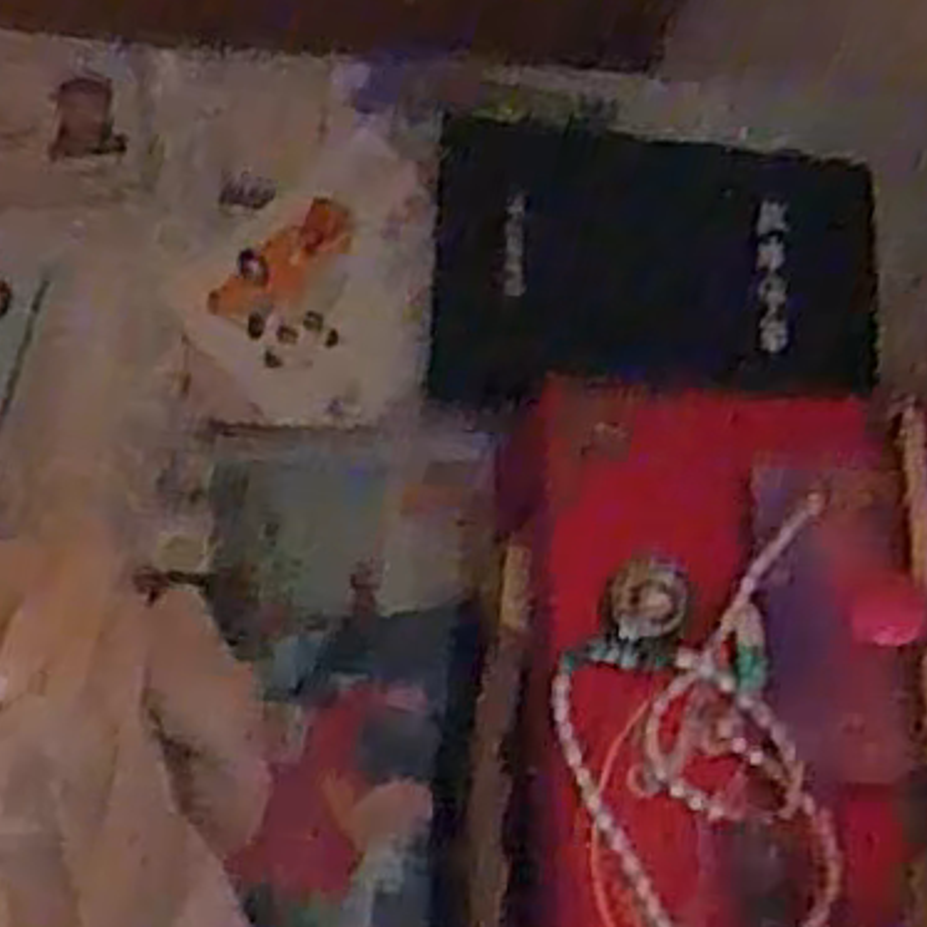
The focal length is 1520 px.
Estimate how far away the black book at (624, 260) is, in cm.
50.7
